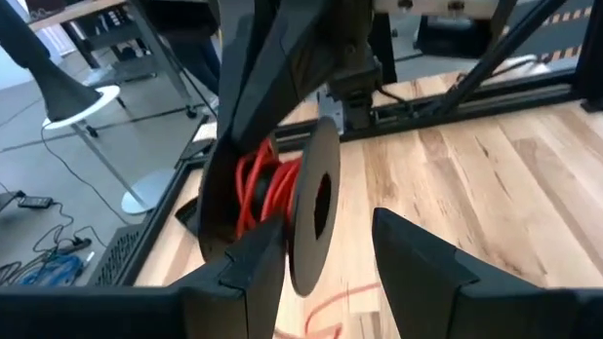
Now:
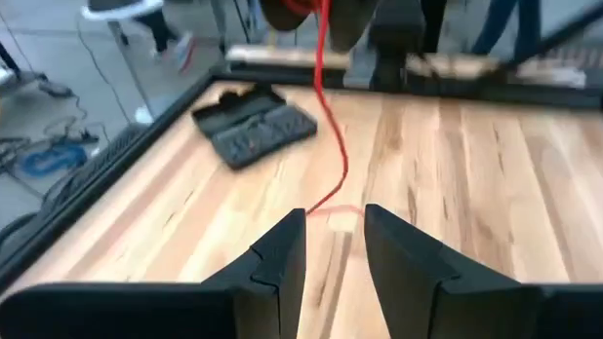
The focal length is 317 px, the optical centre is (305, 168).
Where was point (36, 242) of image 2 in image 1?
out of view
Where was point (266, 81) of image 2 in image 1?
hidden
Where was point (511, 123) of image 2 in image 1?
[493, 132]
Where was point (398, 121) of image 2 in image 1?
[384, 164]
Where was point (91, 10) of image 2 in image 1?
[53, 121]
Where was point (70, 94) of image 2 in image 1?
[52, 203]
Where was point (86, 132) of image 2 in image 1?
[76, 239]
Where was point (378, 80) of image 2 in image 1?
[350, 125]
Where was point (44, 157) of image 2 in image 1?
[39, 277]
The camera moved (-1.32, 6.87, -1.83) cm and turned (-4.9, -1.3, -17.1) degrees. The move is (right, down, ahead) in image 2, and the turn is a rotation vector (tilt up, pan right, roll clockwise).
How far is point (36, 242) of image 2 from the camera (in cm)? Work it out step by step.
Match in image 1: out of view, so can't triangulate
Estimated depth ≈ 37.6 cm
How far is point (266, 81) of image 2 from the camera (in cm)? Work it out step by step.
Match in image 1: hidden, so can't triangulate
Estimated depth ≈ 64.9 cm
